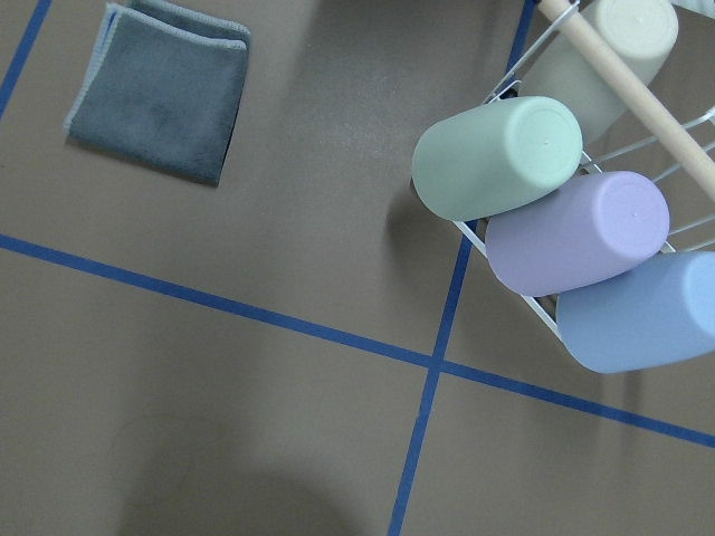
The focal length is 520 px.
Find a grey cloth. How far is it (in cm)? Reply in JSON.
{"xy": [158, 101], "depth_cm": 42.0}
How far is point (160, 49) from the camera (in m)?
0.426
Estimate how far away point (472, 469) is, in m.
0.423
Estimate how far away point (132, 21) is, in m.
0.422
